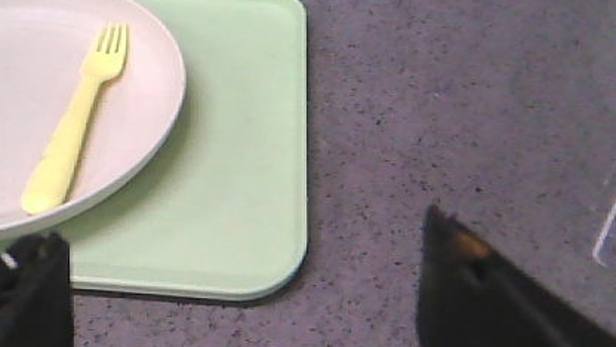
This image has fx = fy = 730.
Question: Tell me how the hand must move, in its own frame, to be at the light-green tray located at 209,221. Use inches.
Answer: You'd move 0.5 inches to the left, 5.0 inches down and 9.0 inches forward.

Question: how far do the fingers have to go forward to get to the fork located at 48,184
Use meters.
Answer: Around 0.240 meters forward.

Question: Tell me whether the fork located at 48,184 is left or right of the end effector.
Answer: Hmm, left.

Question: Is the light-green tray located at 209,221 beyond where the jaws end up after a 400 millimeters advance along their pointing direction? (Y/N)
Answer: N

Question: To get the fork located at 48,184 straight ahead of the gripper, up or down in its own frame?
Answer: To aim directly at the fork located at 48,184, the end effector must shift, in its own frame, down.

